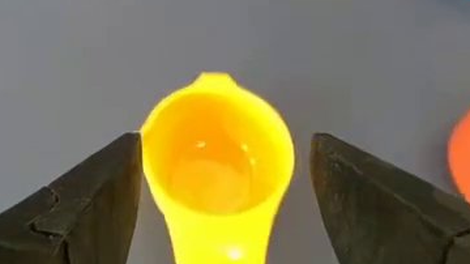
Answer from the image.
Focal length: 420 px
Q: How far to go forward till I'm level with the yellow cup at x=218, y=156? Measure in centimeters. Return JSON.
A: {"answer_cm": 10.6}
